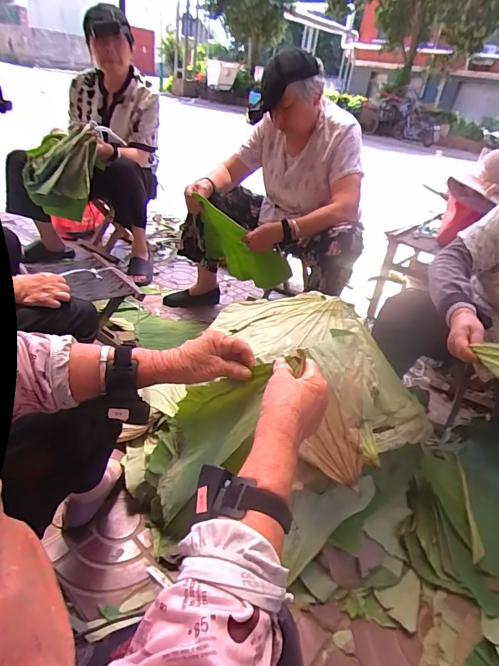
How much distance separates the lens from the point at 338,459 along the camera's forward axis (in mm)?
792

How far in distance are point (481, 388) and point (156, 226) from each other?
1.916 meters

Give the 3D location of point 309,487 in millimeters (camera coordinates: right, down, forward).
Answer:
(119, 309, 812)

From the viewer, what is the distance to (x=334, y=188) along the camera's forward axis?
1327 mm

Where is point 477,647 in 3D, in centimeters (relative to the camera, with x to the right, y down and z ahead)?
(41.6, 57.3, 74.2)

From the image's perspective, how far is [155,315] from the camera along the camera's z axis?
161.2cm

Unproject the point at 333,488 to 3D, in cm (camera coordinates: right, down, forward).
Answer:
(17.0, 31.4, 82.3)

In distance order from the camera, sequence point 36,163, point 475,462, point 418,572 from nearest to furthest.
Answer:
point 418,572 < point 475,462 < point 36,163

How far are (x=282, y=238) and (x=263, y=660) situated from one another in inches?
44.27

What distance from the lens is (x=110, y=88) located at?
1.602m

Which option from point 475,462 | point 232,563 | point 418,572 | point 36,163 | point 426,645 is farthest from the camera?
point 36,163

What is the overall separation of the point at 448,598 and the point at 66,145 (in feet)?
5.176

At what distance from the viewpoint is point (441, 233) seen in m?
1.622

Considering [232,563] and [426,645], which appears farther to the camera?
[426,645]

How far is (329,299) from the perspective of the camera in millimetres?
985

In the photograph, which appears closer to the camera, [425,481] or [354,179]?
[425,481]

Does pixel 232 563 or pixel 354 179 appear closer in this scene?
pixel 232 563

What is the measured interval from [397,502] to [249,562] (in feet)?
2.322

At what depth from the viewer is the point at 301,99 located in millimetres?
1212

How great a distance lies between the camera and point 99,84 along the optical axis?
1.612 meters

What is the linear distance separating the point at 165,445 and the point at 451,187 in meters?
1.358

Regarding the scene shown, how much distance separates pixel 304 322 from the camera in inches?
36.63

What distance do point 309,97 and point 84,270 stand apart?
833 millimetres
